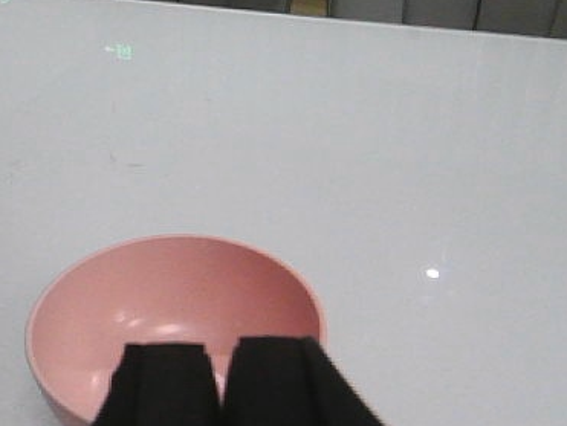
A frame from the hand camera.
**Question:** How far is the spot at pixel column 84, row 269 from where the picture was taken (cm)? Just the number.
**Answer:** 37.6

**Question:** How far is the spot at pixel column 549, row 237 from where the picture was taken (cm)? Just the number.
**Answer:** 51.8

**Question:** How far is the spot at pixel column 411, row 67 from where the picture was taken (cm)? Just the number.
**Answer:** 75.9

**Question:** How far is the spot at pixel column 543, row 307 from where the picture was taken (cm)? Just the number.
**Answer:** 45.6

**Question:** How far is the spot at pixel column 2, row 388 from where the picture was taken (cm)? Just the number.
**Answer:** 37.8

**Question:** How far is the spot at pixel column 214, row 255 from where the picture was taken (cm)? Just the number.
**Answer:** 40.6

